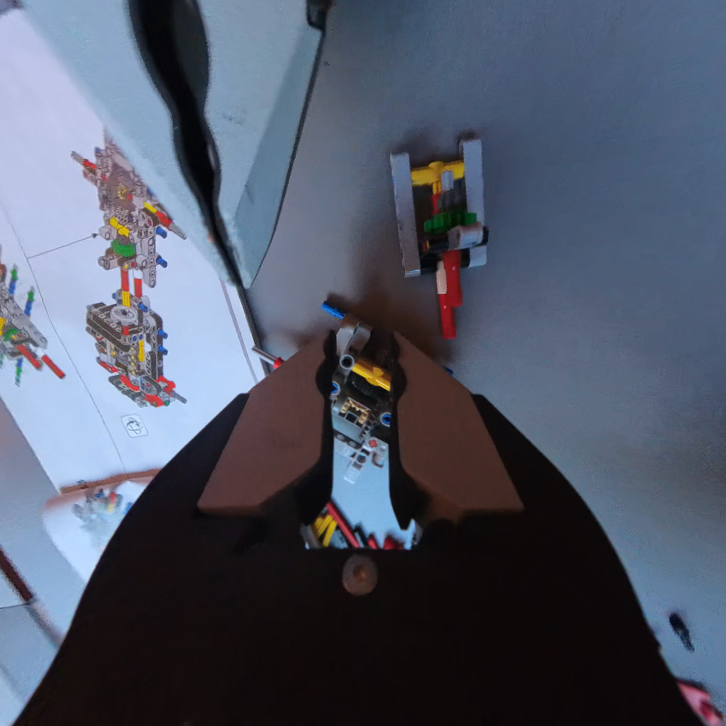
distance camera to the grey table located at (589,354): 16.0 centimetres
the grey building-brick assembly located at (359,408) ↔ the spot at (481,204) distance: 11.4 centimetres
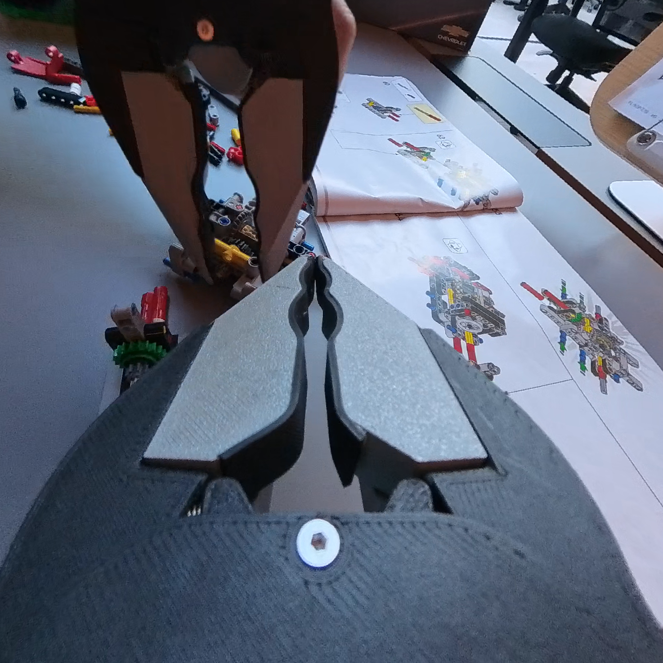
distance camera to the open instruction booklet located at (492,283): 26.3 centimetres
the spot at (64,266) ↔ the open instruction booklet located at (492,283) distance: 27.8 centimetres
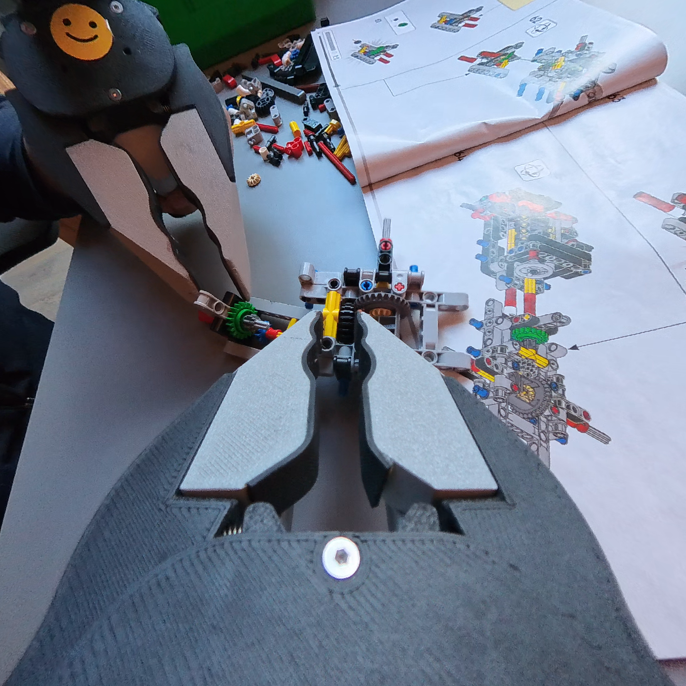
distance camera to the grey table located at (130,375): 22.0 centimetres
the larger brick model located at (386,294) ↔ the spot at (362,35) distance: 33.5 centimetres
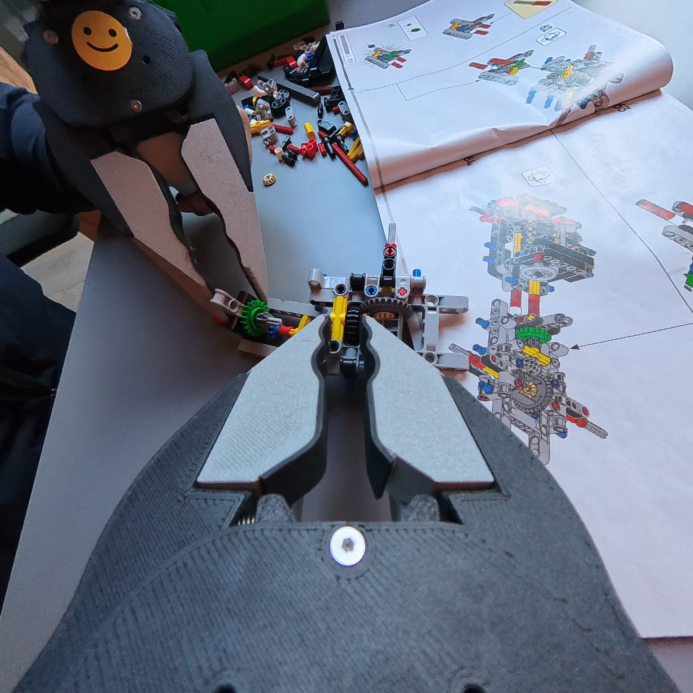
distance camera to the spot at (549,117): 19.3 centimetres
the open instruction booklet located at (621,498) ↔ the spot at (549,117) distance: 22.7 centimetres
